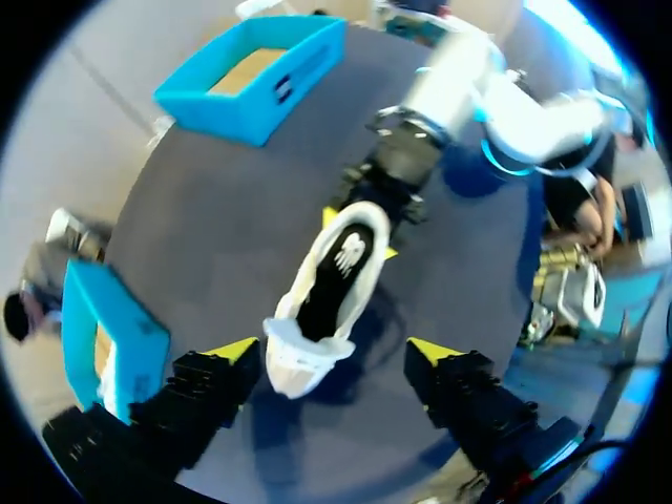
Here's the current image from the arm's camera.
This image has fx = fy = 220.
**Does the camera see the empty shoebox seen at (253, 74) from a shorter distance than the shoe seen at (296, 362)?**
Nope.

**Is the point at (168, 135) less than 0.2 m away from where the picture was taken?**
Nope.

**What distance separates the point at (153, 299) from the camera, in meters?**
0.337 m.

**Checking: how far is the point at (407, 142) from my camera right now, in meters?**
0.218 m.

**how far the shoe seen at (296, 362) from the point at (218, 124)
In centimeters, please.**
43.7 cm.

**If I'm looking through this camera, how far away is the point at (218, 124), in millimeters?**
336 mm.

